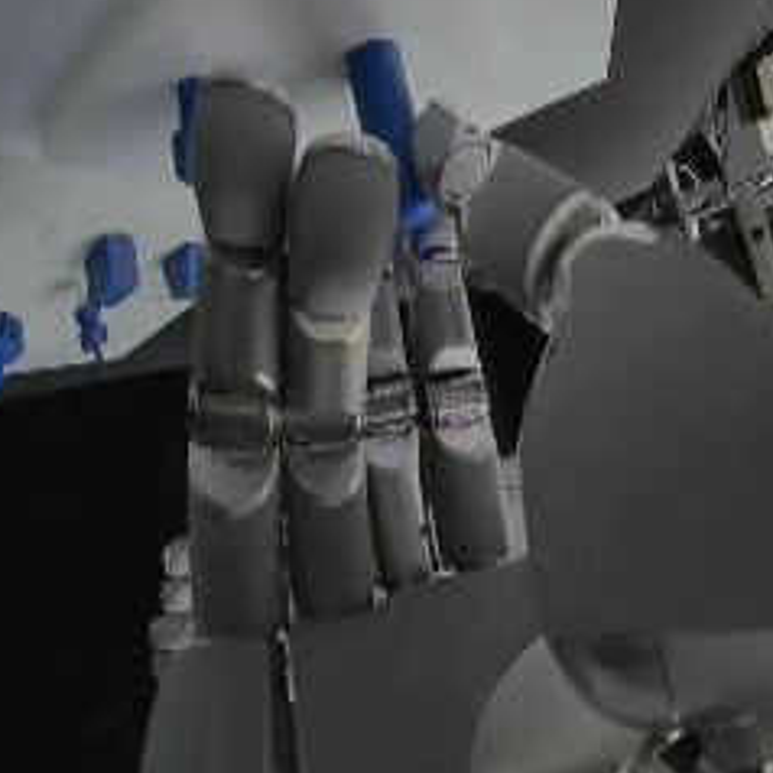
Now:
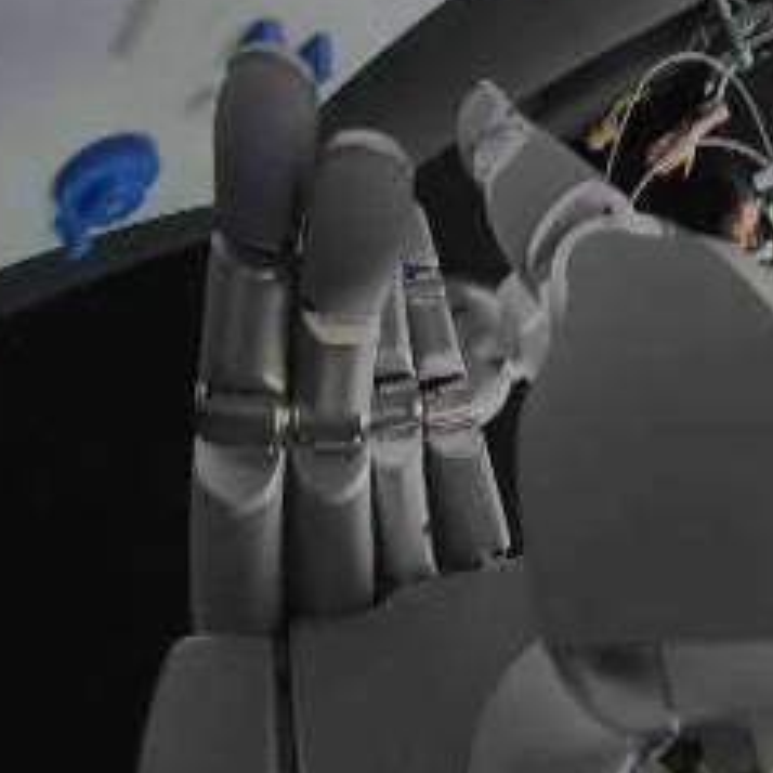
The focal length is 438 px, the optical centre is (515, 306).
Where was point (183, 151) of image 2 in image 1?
[46, 331]
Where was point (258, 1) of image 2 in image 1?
[104, 213]
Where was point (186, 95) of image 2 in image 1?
[41, 284]
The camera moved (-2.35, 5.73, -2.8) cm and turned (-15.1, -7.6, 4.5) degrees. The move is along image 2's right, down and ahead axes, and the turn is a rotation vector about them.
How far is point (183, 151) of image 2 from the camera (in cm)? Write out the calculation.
In image 1: (46, 331)
Lens distortion: too large to triangulate
Estimated depth ≈ 21.9 cm
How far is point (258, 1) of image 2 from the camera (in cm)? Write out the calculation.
In image 1: (104, 213)
Lens distortion: too large to triangulate
Estimated depth ≈ 15.0 cm
